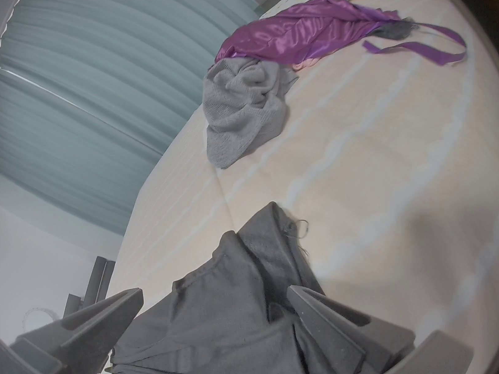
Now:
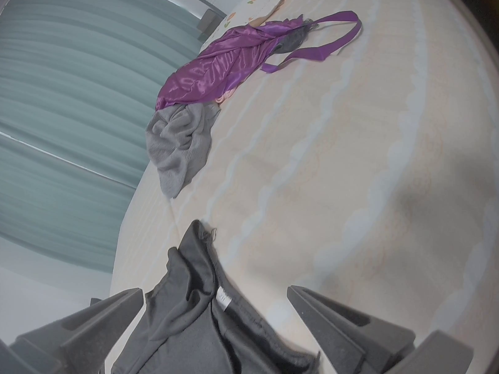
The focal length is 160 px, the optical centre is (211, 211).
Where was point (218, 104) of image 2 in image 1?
[295, 71]
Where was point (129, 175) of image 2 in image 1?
[157, 139]
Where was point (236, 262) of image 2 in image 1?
[343, 277]
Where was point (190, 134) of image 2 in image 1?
[265, 93]
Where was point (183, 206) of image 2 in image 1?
[242, 180]
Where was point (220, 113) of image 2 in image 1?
[299, 81]
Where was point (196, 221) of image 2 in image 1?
[273, 205]
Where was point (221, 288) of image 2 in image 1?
hidden
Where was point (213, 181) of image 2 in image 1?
[300, 156]
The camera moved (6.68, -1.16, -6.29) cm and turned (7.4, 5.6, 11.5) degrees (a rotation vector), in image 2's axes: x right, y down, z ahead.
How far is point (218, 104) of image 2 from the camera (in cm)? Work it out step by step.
Match in image 1: (295, 71)
Lens distortion: too large to triangulate
Depth by eye: about 34.1 cm
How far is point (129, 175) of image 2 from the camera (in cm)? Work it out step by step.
Match in image 1: (157, 139)
Lens distortion: too large to triangulate
Depth by eye: about 148.7 cm
